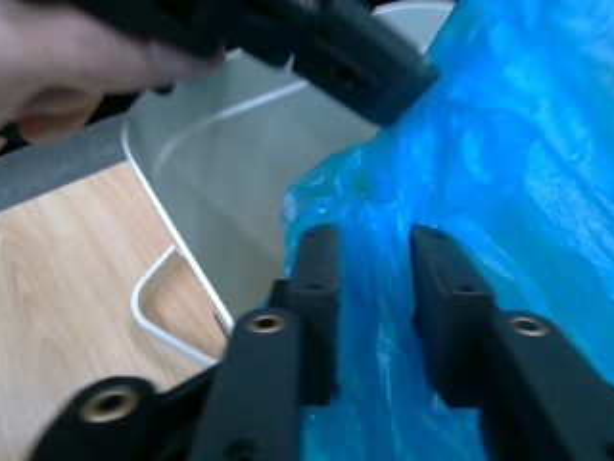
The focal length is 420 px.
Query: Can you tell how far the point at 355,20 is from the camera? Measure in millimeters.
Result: I'd estimate 115 millimeters.
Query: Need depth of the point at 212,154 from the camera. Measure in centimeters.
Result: It's about 17.9 centimeters away.
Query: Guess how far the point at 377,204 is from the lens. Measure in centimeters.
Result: Estimated at 11.4 centimeters.
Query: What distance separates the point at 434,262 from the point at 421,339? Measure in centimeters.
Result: Around 1.8 centimeters.
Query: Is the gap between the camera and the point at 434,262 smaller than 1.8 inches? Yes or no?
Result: No.
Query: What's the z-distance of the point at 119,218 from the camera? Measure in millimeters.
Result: Somewhere near 504 millimeters.
